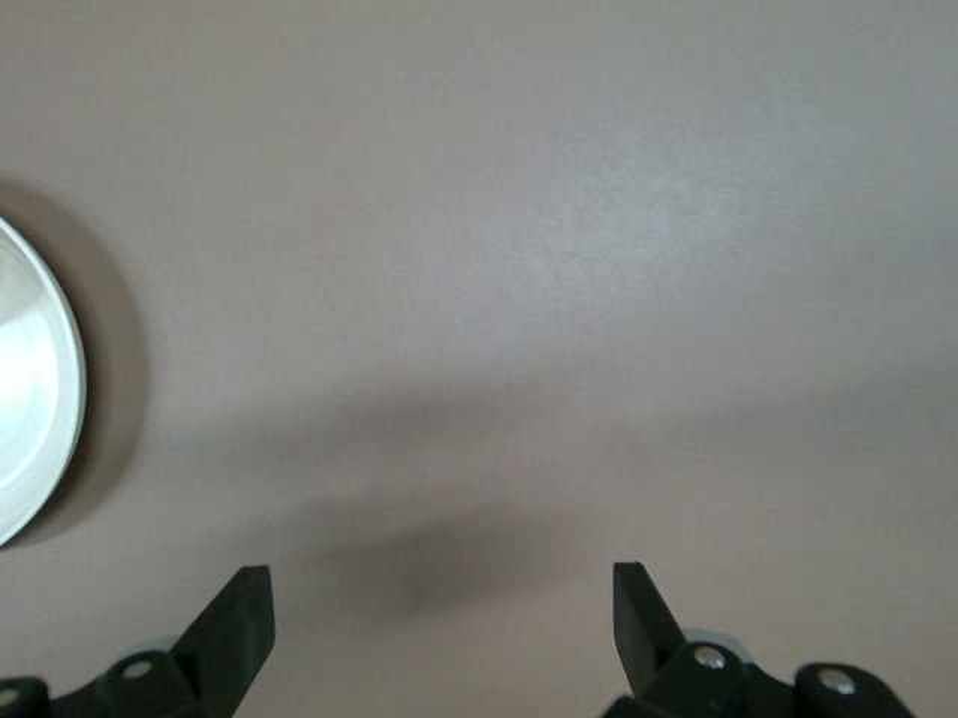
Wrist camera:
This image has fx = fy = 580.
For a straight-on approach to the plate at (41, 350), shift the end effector 19.8 centimetres left and 5.2 centimetres up.
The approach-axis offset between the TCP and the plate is 11.8 centimetres.
